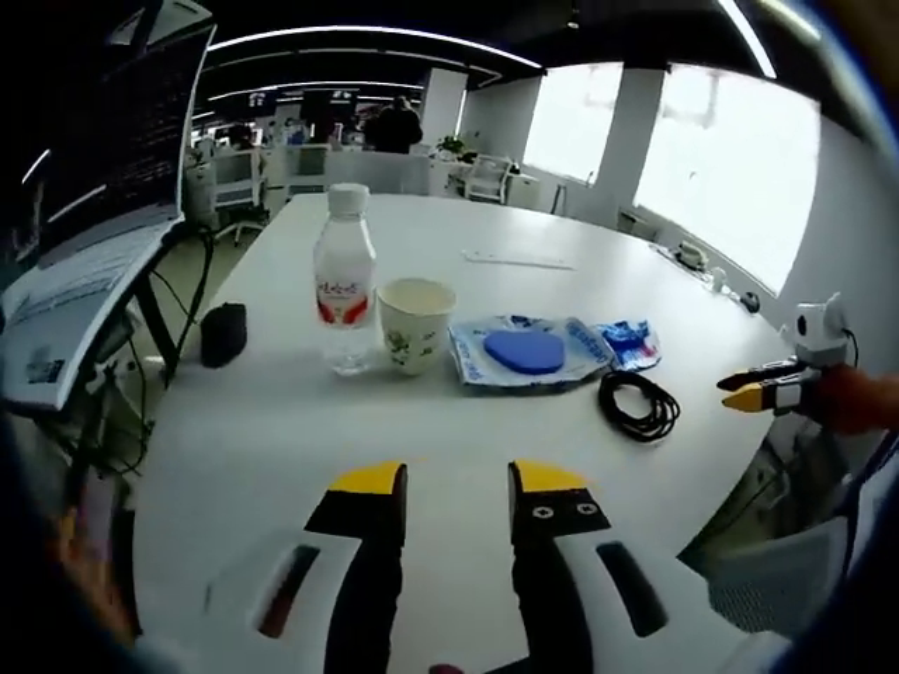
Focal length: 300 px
For my lab report, what is the width of the cup @ (416,350)? Tell me briefly. Maybe 0.060 meters.
How big is the cup @ (416,350) along its longest side? Tell me briefly. Looks like 0.091 meters.
